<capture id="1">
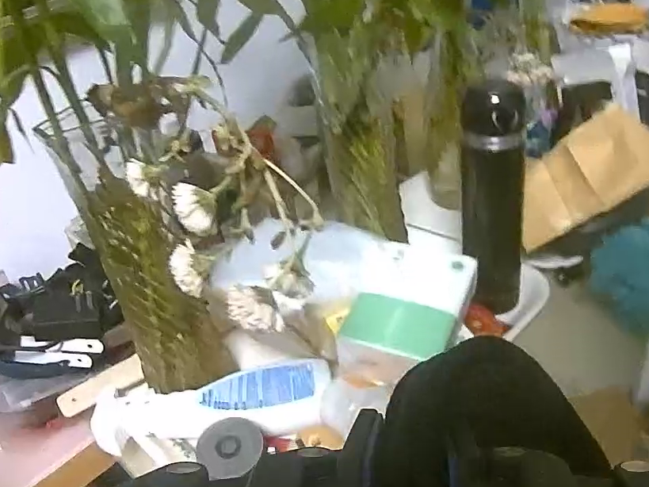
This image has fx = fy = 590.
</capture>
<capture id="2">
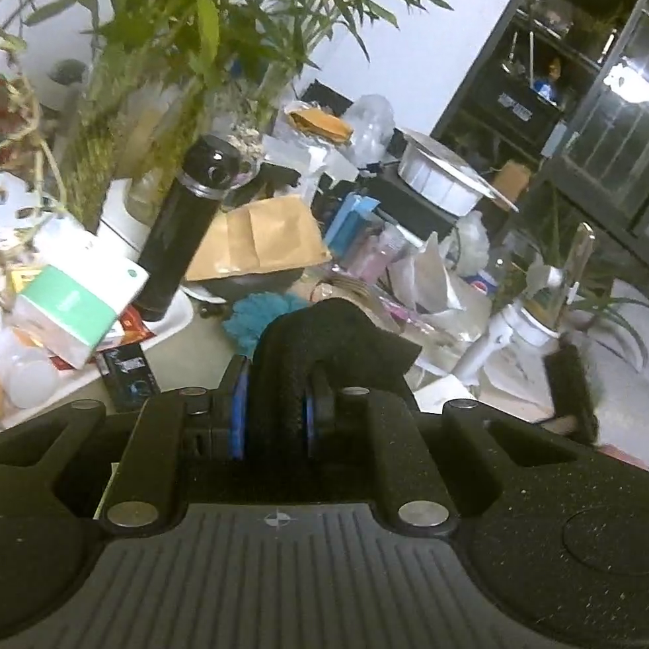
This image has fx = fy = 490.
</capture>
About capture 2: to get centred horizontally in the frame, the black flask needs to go right.
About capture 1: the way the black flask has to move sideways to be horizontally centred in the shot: left.
